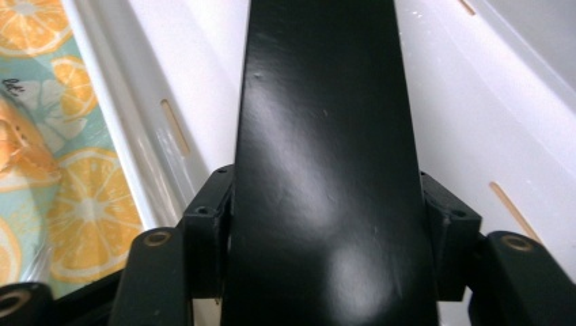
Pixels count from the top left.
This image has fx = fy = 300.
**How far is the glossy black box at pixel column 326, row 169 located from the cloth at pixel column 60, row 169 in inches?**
4.6 inches

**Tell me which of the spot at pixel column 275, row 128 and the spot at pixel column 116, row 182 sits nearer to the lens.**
the spot at pixel column 275, row 128

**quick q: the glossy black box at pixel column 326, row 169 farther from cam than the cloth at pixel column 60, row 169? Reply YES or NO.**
NO

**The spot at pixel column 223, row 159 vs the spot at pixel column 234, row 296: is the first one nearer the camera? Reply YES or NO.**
NO

